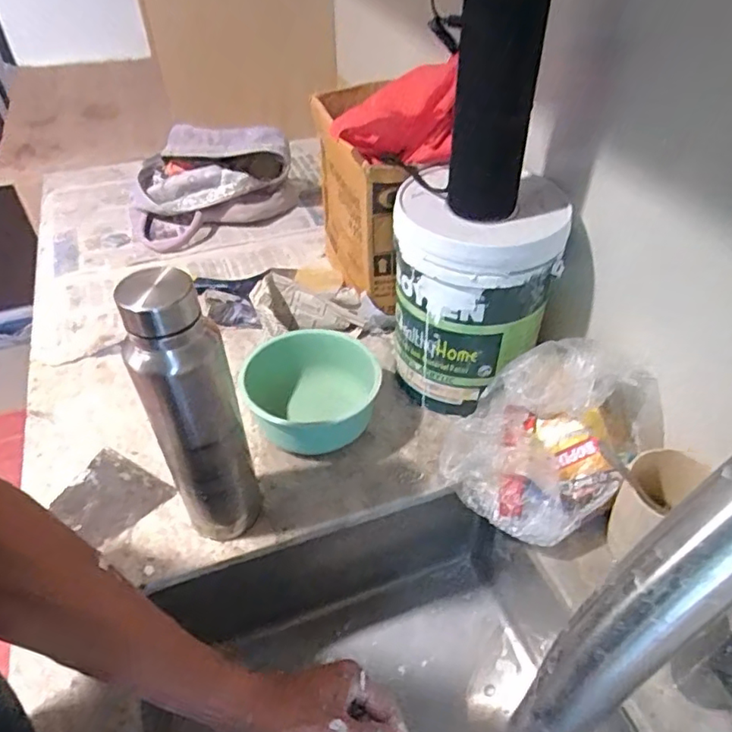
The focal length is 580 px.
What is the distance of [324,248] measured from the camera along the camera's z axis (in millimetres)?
923

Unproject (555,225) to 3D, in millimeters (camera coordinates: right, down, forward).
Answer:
(180, -133, 546)

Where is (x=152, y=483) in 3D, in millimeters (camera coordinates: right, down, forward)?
(-223, 123, 607)

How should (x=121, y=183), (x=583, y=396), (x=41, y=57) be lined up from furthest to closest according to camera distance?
(x=41, y=57) > (x=121, y=183) > (x=583, y=396)

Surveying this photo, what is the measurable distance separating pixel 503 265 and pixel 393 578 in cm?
42.8

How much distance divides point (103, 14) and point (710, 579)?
1.81 metres

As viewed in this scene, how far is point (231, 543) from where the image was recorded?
1.813 ft

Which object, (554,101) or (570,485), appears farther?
(554,101)

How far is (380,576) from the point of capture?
72.7cm

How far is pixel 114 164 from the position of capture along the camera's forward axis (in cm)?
114.0

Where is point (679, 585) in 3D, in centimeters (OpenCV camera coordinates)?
(7.5, 5.3, 13.4)

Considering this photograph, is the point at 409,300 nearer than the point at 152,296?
No

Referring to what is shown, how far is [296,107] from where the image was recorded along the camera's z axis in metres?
1.12

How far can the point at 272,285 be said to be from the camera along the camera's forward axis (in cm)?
76.7

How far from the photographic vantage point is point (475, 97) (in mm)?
597

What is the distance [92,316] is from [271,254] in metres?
0.27

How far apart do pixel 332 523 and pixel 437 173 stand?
38.2 centimetres

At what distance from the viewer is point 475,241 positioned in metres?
0.53

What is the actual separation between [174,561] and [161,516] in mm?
57

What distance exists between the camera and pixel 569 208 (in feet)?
1.85

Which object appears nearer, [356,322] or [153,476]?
[153,476]

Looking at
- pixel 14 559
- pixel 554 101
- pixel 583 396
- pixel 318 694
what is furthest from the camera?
pixel 554 101

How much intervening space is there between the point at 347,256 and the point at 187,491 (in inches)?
15.24
